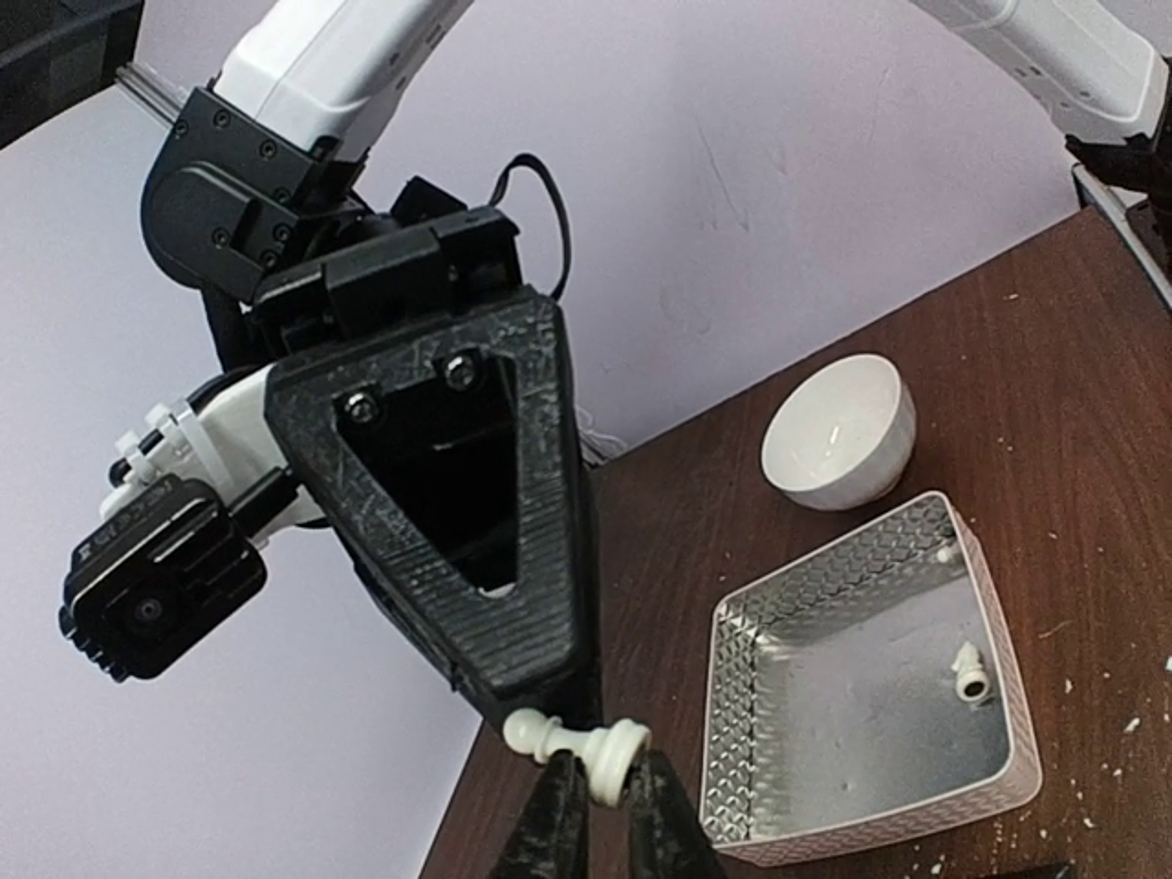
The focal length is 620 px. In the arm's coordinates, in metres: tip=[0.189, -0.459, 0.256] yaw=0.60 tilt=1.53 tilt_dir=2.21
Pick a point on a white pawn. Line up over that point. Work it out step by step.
White pawn: at (608, 751)
Going straight down, the gripper lands at: (609, 777)
Error right in the image ≈ 0.007 m
Error up in the image ≈ -0.001 m
Image right, in the arm's axes = (cos(yaw), sin(yaw)) = (cos(0.60), sin(0.60)) = (0.825, 0.565)
Image up, in the arm's axes = (-sin(yaw), cos(yaw)) = (-0.565, 0.825)
Move = error right × image right + error up × image up = 0.007 × (0.825, 0.565) + (-0.001) × (-0.565, 0.825) = (0.006, 0.003) m
Target = tip + move = (0.189, -0.459) + (0.006, 0.003) = (0.195, -0.456) m
Length of the move = √(0.006² + 0.003²) = 0.007 m
Lined up before moving (within 0.02 m)? 0.007 < 0.02, so yes
